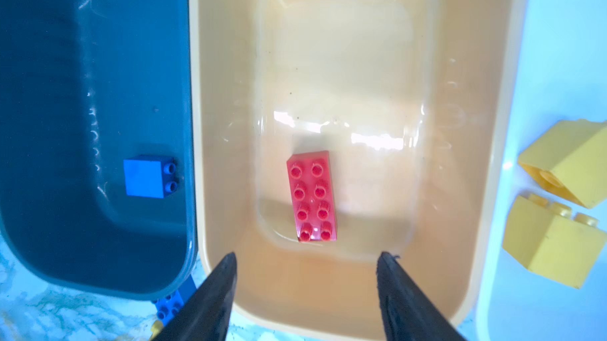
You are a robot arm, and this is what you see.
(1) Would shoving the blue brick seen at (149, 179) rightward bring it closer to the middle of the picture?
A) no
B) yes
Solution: B
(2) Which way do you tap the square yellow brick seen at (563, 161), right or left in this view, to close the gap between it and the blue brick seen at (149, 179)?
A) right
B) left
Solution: B
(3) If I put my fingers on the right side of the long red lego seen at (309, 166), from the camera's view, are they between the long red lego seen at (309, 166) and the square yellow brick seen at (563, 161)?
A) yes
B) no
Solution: A
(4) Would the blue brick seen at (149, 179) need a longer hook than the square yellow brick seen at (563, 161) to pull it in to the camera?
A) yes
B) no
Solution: A
